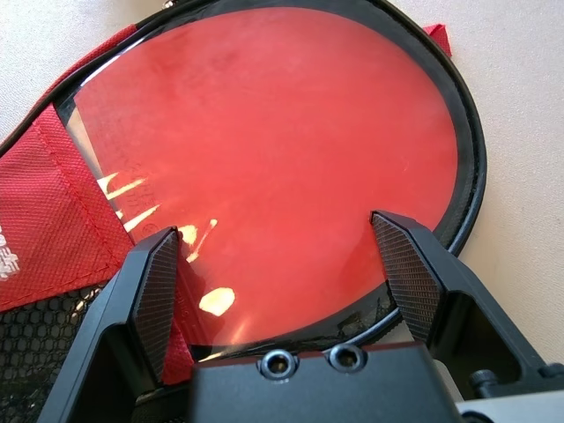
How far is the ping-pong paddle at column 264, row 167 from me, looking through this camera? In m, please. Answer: It's roughly 0.13 metres from the lens.
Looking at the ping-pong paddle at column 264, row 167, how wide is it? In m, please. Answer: 0.14 metres wide.
